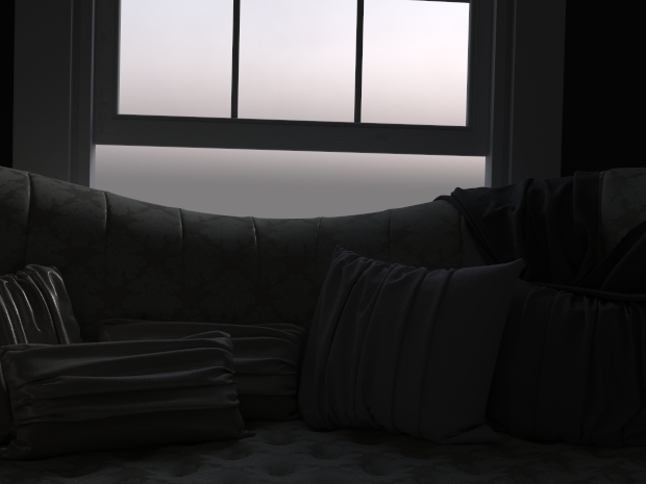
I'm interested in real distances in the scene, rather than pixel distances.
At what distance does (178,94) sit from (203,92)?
3.3 inches

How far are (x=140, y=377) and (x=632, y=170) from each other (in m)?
1.46

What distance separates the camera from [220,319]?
256cm

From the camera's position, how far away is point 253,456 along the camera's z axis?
206cm

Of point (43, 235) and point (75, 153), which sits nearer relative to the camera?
point (43, 235)

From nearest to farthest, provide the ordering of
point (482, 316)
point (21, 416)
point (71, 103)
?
point (21, 416) → point (482, 316) → point (71, 103)

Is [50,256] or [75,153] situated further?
[75,153]

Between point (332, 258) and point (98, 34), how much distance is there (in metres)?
1.24

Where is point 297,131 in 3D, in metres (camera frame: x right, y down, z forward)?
(-0.09, -0.38, 3.20)

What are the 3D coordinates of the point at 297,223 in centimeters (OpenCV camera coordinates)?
(-7, -6, 273)

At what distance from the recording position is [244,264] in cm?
260

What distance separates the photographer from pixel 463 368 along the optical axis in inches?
86.7

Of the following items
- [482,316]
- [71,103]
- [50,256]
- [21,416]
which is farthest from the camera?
[71,103]

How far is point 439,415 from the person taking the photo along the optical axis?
217 centimetres

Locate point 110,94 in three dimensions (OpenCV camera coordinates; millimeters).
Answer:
(-713, -500, 3150)

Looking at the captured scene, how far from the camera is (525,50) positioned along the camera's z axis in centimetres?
314

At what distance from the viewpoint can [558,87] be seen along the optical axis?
316 cm

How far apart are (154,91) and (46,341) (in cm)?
118

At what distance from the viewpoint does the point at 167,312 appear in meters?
2.53

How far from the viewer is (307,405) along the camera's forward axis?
2381 millimetres

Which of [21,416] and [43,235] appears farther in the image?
[43,235]

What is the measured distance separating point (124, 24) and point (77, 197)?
2.68 ft

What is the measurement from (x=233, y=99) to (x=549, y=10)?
113 cm
